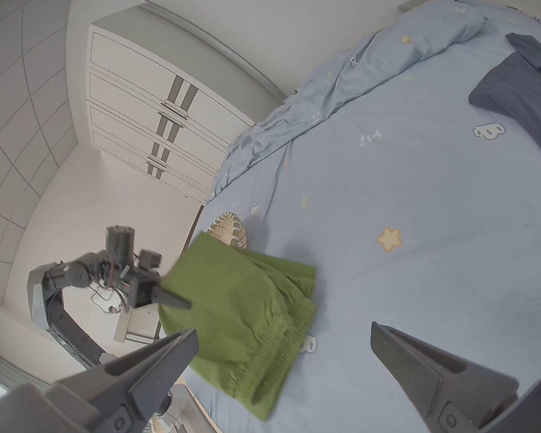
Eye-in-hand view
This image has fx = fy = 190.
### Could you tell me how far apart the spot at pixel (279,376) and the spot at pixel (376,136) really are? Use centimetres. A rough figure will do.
48 centimeters.

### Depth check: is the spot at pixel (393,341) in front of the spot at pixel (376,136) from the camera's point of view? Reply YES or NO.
YES.

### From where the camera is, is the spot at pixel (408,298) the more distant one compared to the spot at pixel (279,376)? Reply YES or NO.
NO.

